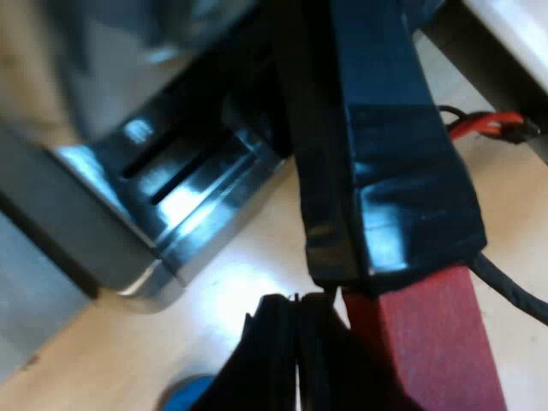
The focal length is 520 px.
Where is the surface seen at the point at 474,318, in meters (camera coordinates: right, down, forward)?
(0.032, 0.017, 0.087)

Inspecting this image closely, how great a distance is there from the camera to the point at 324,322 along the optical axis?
0.099 meters

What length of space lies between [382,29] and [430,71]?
0.262m

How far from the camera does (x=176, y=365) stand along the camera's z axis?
0.866 feet

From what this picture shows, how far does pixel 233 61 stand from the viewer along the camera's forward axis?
0.234 meters

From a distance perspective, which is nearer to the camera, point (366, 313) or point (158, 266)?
point (366, 313)

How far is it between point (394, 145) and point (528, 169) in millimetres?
296

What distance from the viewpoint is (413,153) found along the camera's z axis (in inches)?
3.43

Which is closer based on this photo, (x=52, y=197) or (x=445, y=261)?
(x=445, y=261)

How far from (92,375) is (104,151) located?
112mm

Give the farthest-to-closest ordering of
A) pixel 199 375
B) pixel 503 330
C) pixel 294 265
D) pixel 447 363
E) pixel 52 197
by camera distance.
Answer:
pixel 503 330
pixel 294 265
pixel 199 375
pixel 52 197
pixel 447 363

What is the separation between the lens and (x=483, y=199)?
1.090 feet

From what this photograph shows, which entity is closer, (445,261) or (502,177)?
(445,261)

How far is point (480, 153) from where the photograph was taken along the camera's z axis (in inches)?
13.21

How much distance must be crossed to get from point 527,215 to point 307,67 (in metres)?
0.293

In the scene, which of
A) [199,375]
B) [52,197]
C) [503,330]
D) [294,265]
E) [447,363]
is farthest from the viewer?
[503,330]

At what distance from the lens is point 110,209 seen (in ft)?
0.690

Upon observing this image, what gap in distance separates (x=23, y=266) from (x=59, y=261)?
0.013m

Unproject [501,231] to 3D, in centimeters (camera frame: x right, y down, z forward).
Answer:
(14.0, 0.8, 33.2)

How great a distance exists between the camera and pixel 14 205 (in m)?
0.206

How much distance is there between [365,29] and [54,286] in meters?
0.167

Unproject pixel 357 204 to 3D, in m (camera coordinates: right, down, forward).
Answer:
(0.012, -0.002, 0.084)

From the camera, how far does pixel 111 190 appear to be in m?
0.211
